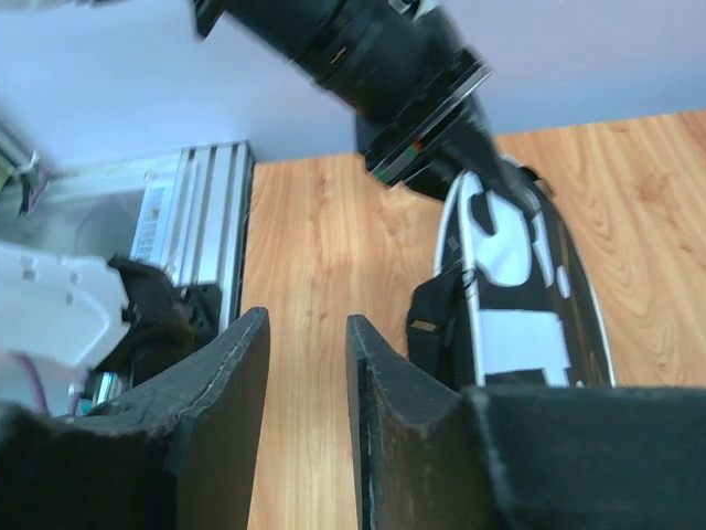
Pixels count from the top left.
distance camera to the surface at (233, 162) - 0.596 meters
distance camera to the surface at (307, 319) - 0.471 meters
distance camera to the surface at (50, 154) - 0.604 meters
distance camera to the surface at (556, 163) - 0.534 meters
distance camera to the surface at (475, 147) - 0.241 meters
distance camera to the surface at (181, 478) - 0.063 meters
